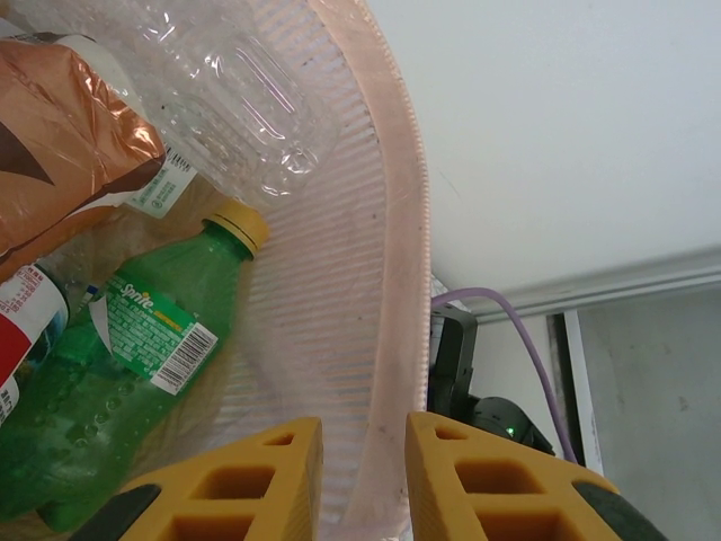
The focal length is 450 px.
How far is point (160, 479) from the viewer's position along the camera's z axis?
2.59 inches

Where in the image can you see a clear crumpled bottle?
[237, 102]

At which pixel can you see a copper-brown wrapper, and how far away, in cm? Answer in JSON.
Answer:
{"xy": [68, 148], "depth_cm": 13.1}

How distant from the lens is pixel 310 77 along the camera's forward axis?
21.8cm

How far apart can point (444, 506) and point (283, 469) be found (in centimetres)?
2.5

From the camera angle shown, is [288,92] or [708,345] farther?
[708,345]

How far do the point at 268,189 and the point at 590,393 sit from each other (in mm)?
896

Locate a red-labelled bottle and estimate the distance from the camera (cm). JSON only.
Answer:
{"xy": [20, 321], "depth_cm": 15.6}

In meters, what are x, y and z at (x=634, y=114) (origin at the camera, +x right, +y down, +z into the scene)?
(0.386, -0.216, 0.607)

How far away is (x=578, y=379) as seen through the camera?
0.926 metres

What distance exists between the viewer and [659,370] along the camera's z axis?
0.850 meters

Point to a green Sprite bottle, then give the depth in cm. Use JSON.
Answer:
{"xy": [135, 351], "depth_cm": 18.6}

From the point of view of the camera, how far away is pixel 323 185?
237 millimetres

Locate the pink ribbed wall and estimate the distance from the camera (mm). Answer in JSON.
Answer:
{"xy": [338, 225], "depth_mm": 225}

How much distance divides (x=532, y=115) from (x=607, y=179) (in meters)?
0.200

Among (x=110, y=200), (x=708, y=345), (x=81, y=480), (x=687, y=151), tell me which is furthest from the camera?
(x=708, y=345)

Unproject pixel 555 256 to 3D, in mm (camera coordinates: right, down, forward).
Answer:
(416, -30, 917)

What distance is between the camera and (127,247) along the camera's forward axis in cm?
23.9

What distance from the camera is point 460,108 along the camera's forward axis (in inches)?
24.54

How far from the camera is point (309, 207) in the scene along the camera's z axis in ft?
0.787

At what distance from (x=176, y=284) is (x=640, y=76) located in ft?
2.037

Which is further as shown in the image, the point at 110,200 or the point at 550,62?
the point at 550,62
